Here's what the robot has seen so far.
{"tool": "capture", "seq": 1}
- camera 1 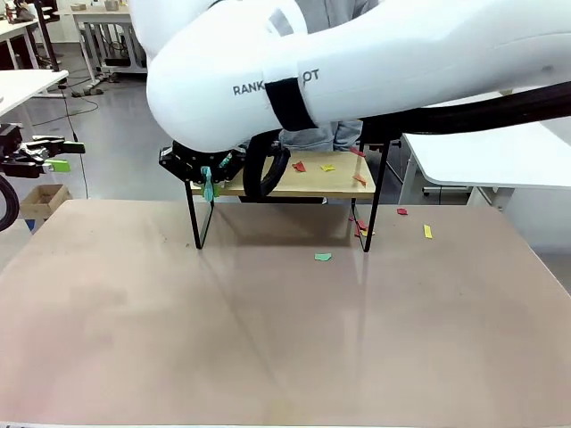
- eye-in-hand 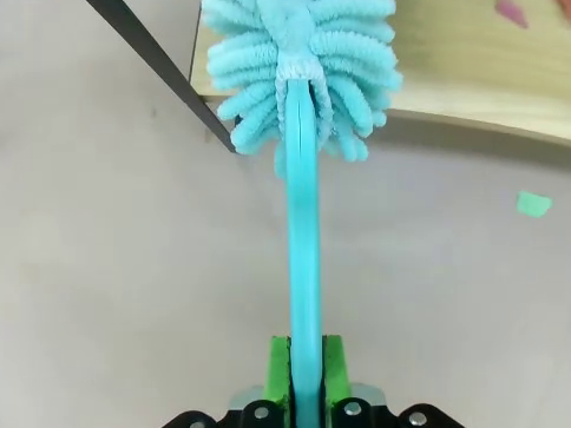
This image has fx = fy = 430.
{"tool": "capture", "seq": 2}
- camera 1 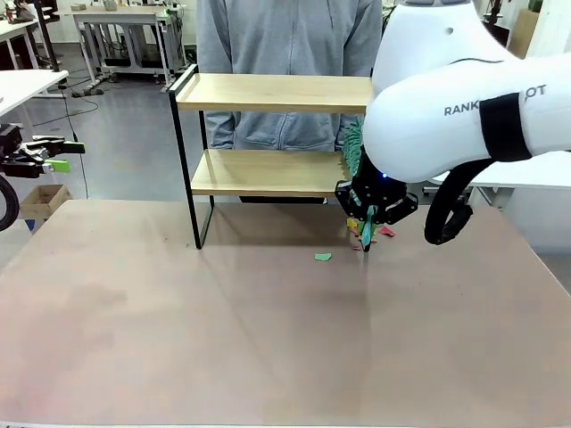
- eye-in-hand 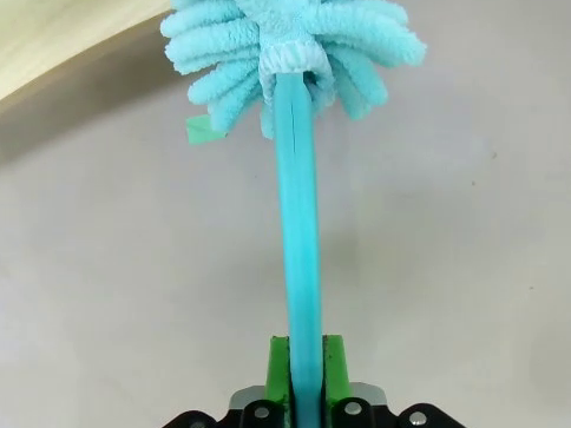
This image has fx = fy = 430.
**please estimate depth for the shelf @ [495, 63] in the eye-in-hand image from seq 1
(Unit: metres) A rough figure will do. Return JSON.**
{"result_m": 0.20}

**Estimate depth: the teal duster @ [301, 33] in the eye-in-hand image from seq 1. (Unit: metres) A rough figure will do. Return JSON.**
{"result_m": 0.12}

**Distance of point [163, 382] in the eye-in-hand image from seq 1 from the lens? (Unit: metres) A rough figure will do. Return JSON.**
{"result_m": 0.39}

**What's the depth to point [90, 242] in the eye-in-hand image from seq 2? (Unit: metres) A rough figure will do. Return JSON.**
{"result_m": 0.36}

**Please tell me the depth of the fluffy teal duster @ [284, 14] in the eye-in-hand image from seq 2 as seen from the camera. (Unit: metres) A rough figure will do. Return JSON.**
{"result_m": 0.11}

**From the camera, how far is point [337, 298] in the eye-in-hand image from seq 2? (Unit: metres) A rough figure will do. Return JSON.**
{"result_m": 0.32}

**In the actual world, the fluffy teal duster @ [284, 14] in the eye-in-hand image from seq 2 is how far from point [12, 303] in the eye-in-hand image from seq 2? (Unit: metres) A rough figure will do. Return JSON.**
{"result_m": 0.42}

